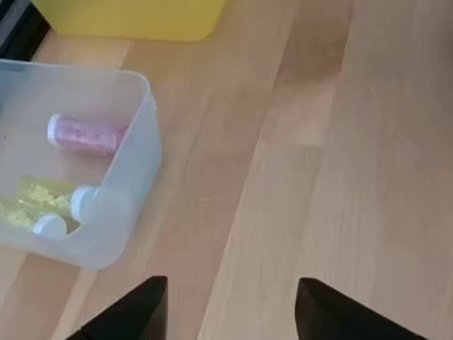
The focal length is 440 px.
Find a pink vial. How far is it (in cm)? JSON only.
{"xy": [88, 135], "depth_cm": 34.2}
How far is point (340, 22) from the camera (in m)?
0.373
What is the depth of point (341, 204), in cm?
29.3
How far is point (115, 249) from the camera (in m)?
0.300
